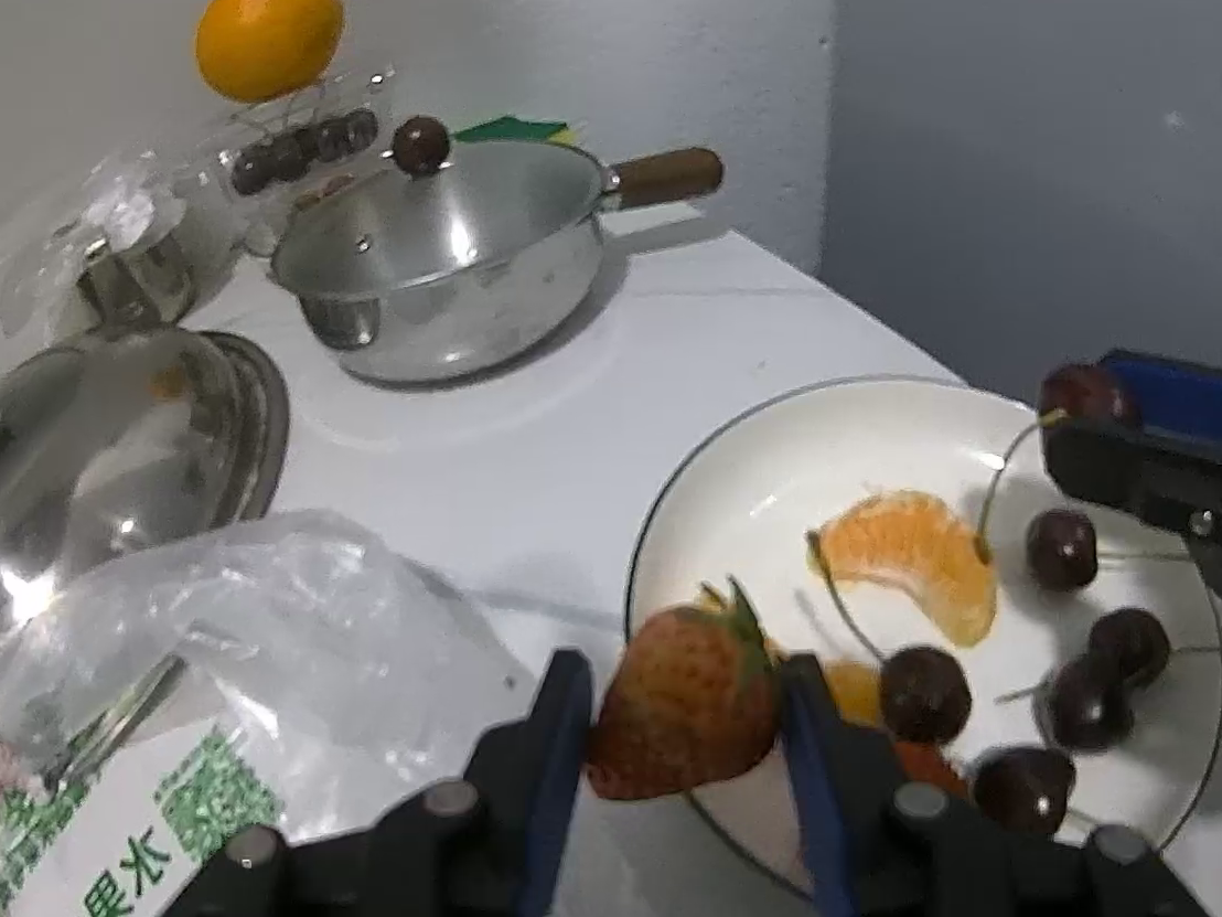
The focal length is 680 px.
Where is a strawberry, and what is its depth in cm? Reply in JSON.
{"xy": [693, 700], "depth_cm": 10.1}
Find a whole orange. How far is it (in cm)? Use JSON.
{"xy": [270, 32], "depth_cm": 25.0}
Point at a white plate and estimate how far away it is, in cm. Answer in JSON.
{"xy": [779, 471], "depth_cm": 22.6}
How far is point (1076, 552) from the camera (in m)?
0.187
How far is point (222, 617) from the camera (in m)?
0.151
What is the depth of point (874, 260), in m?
0.500
